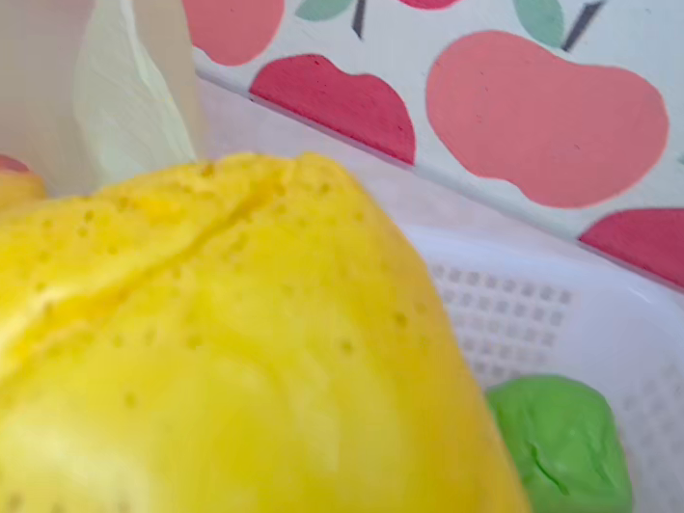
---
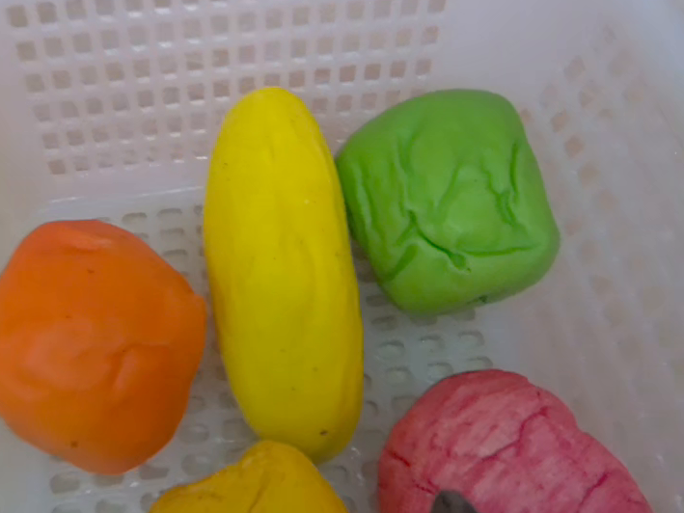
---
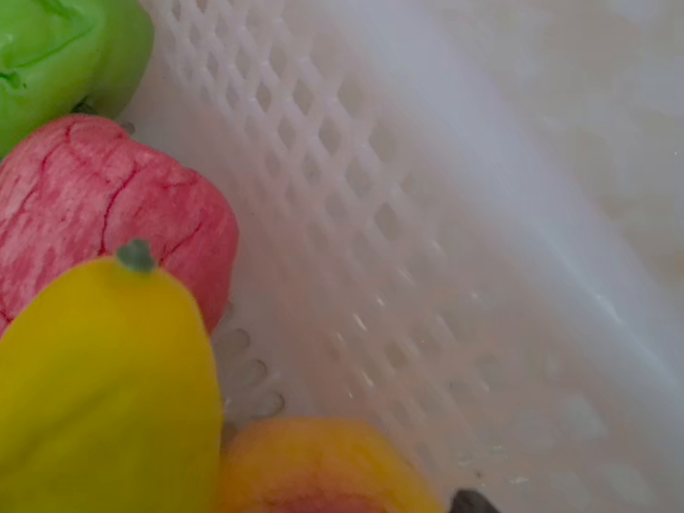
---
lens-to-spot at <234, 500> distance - 13 cm
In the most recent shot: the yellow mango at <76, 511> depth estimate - 10 cm
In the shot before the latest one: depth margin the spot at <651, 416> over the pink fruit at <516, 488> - 4 cm
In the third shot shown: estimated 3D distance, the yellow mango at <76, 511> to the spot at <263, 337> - 11 cm
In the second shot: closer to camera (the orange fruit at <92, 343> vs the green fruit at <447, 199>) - the orange fruit
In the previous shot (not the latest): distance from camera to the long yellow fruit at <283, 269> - 21 cm
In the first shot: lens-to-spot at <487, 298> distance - 41 cm
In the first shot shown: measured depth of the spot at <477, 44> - 58 cm
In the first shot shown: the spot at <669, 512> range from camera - 38 cm
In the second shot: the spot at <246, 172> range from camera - 22 cm
